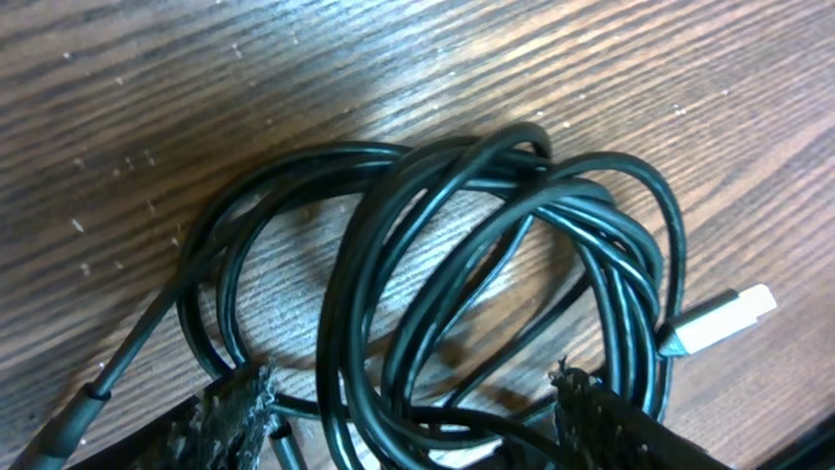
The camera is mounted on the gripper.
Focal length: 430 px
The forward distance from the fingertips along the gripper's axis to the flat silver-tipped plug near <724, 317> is 0.025 metres.
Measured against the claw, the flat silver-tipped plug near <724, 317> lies right.
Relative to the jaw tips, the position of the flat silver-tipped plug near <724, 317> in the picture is higher.
